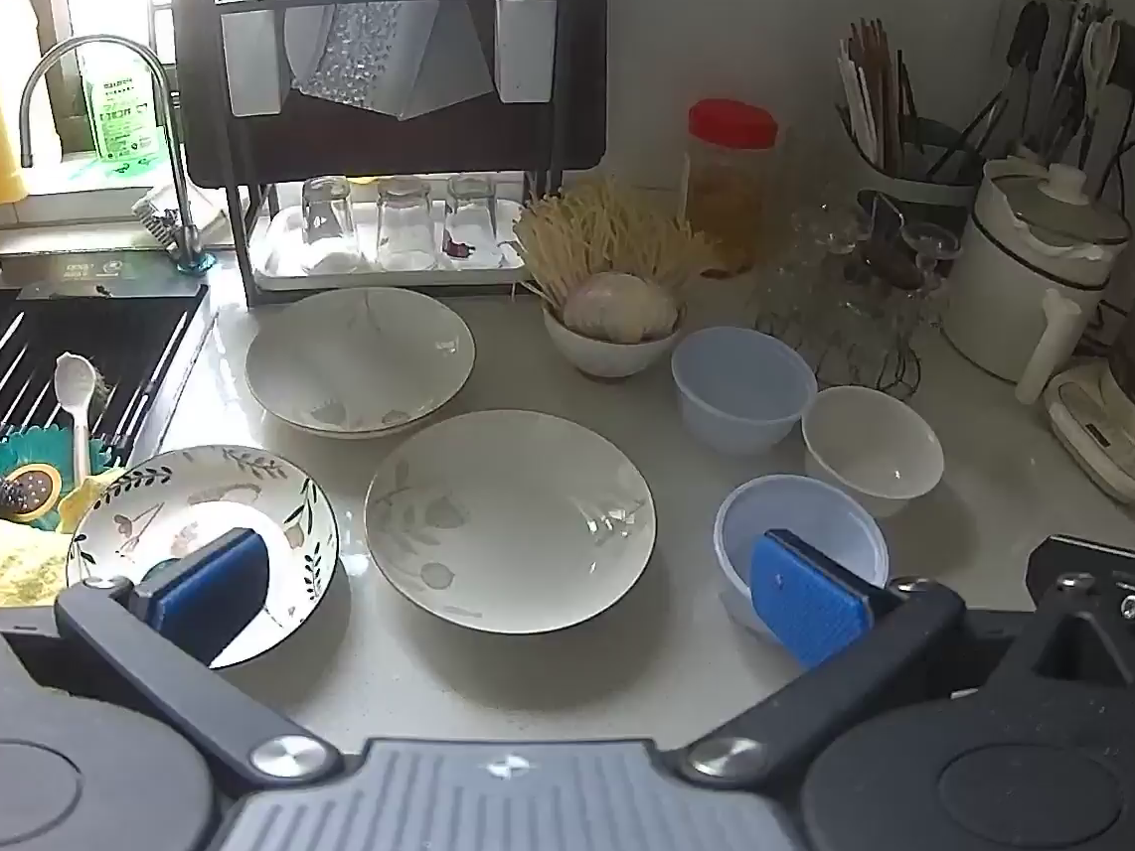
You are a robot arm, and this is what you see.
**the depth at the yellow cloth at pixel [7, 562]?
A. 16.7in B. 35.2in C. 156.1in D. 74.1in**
A

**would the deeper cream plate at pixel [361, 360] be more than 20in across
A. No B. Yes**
A

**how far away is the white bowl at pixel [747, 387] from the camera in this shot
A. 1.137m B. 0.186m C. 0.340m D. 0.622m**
D

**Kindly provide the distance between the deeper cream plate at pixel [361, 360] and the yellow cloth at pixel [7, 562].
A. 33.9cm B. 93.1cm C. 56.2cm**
A

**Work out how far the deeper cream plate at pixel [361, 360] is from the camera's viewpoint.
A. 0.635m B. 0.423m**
A

